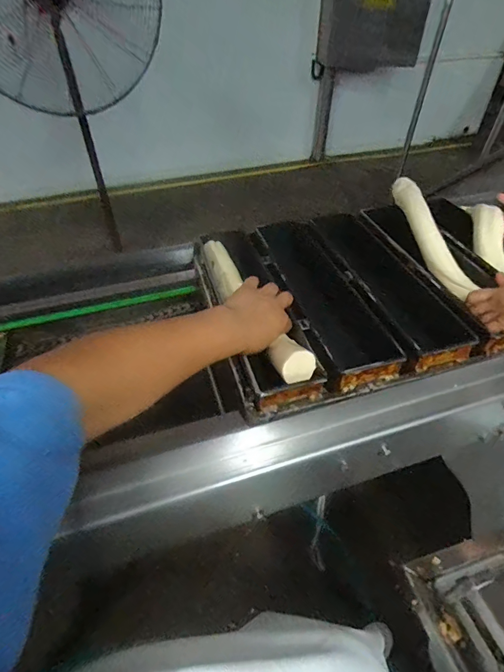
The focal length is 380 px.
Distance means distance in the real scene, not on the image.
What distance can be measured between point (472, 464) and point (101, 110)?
215.1 cm

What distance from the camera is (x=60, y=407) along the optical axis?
0.27 meters

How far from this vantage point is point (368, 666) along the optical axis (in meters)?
0.47

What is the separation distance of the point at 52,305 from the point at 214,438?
1.451ft

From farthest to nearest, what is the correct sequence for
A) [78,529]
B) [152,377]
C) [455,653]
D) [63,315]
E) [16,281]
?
[63,315] > [16,281] > [455,653] > [78,529] > [152,377]

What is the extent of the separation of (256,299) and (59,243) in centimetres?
34.0

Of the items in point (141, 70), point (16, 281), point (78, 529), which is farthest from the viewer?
point (141, 70)

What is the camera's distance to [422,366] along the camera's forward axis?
0.51 m

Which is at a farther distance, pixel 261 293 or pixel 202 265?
pixel 202 265

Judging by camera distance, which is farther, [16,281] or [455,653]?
[16,281]

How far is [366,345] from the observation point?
2.122 ft

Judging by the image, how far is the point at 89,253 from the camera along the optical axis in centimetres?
67.8

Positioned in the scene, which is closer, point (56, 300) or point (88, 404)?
point (88, 404)

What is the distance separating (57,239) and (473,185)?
1639mm

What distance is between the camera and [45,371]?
0.939 ft

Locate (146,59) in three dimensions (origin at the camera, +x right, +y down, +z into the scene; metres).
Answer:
(-0.503, -1.313, 1.816)

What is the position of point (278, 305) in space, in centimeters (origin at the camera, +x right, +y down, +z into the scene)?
(3.5, -4.0, 49.4)

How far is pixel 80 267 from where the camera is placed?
66.4 centimetres

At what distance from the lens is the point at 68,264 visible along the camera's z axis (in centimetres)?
64.6

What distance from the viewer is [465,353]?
1.701 ft

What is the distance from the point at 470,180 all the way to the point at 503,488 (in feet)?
4.48

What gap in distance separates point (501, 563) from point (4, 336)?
880 millimetres

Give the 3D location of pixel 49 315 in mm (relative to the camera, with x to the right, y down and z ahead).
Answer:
(-362, -36, 683)
